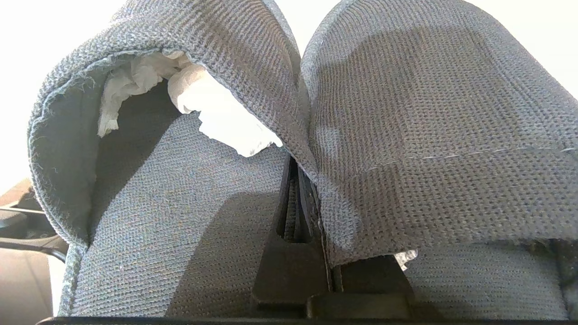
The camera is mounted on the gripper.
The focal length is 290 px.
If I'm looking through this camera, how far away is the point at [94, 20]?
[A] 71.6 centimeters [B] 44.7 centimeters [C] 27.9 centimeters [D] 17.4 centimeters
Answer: B
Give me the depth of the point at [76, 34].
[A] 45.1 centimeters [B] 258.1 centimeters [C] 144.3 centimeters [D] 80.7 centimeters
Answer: A
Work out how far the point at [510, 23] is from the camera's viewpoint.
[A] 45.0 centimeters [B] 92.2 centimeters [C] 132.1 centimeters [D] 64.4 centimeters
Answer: A
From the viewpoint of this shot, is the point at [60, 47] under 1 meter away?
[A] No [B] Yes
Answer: B
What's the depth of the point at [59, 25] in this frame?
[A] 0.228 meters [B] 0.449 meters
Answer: B
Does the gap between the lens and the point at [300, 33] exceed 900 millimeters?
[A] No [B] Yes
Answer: A
